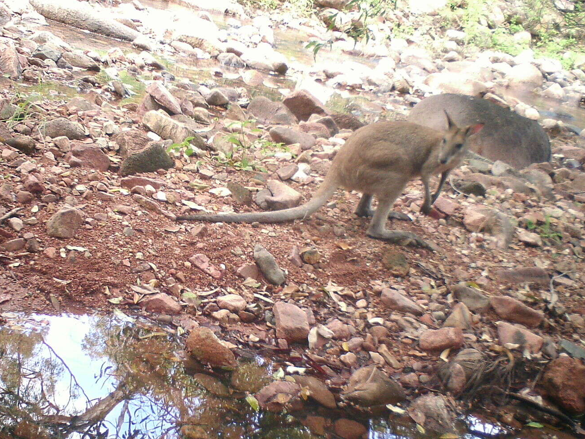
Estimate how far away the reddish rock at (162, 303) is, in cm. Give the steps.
Edges: (139, 302), (182, 307)
Actual size ≈ 21.5 cm
Apparent size = √((182 − 139)² + (307 − 302)²) = 43 px
Focal length ≈ 570 px
Distance = focal length × actual size / apparent size = 570 × 21.5 / 43 = 285.0 cm
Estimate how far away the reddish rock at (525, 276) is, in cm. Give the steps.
Edges: (496, 272), (550, 279)
Actual size ≈ 32.2 cm
Apparent size = √((550 − 496)² + (279 − 272)²) = 54 px
Distance = focal length × actual size / apparent size = 570 × 32.2 / 54 = 339.9 cm
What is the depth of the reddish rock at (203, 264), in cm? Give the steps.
Edges: (193, 254), (218, 279)
Actual size ≈ 19.6 cm
Apparent size = √((218 − 193)² + (279 − 254)²) = 35 px
Distance = focal length × actual size / apparent size = 570 × 19.6 / 35 = 319.2 cm
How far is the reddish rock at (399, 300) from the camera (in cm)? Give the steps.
Edges: (380, 293), (422, 313)
Actual size ≈ 26.4 cm
Apparent size = √((422 − 380)² + (313 − 293)²) = 47 px
Distance = focal length × actual size / apparent size = 570 × 26.4 / 47 = 320.2 cm
